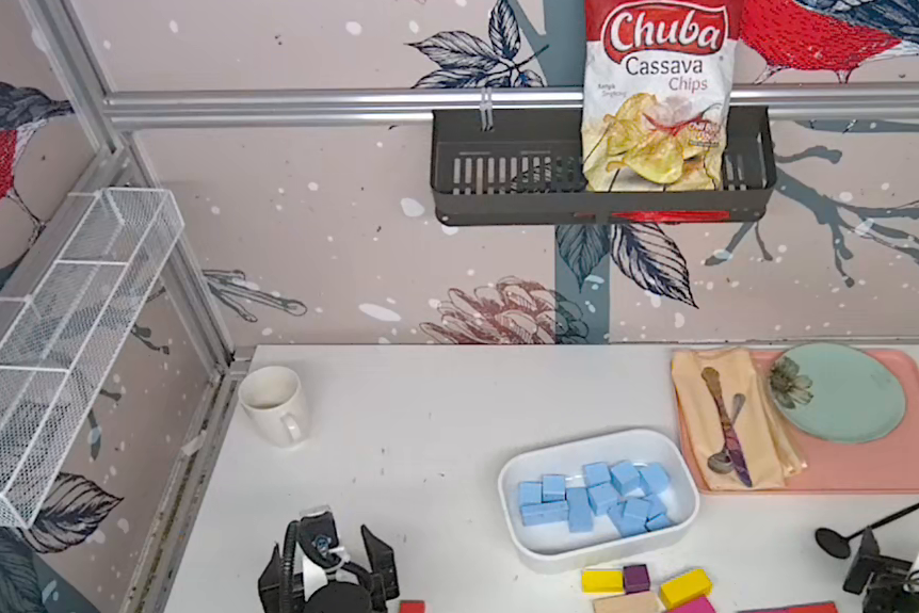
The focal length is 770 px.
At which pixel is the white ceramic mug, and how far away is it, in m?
(269, 393), 1.075 m
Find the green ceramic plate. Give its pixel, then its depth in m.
(839, 393), 1.150 m
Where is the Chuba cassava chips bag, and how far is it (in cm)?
(657, 93), 86.4 cm
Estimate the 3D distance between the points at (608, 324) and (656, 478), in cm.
31.0
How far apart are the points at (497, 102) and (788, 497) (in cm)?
63.4
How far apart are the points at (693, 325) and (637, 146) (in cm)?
40.8
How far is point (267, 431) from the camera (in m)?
1.06
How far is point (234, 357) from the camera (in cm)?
125.6
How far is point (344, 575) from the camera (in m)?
0.74
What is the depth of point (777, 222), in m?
1.10
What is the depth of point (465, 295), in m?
1.20
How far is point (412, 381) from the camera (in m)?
1.19
